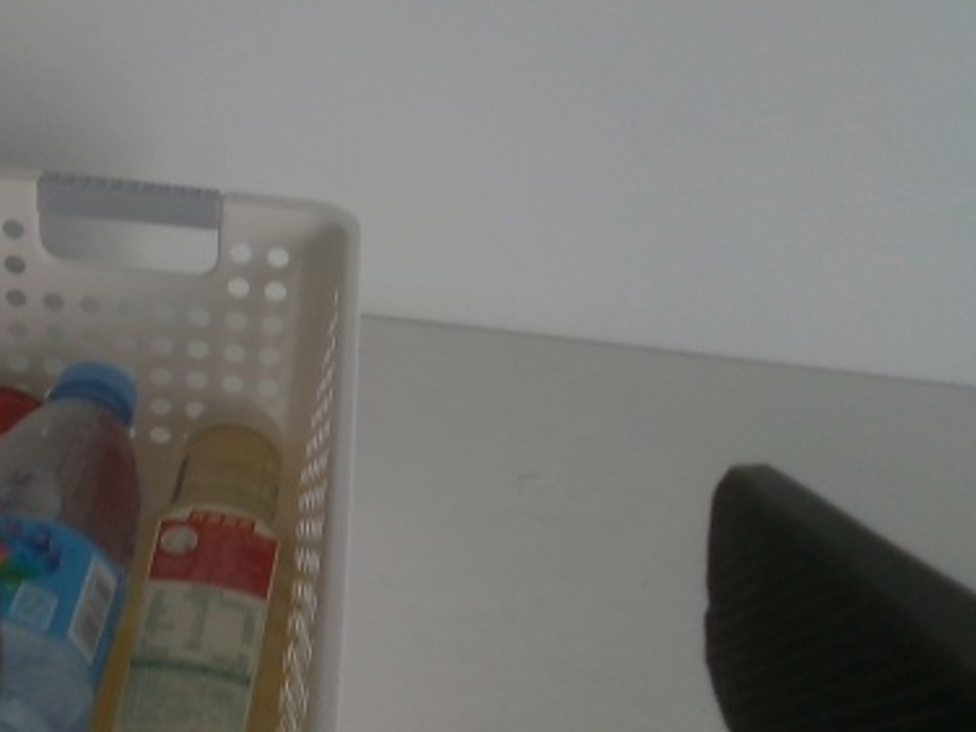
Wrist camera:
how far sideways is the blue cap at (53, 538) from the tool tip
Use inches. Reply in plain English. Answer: The left-right offset of the blue cap at (53, 538) with respect to the end effector is 3.4 inches to the left.
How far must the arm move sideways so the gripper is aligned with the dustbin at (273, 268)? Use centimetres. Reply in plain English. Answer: The sideways correction needed to align the end effector with the dustbin at (273, 268) is 2.4 centimetres to the left.
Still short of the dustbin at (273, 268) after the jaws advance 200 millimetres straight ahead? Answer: Yep.
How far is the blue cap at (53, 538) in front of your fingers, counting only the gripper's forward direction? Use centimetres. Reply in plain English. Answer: The approach depth from the fingertips to the blue cap at (53, 538) is about 20.4 centimetres.
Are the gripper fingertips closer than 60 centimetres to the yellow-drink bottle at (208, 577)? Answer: Yep.
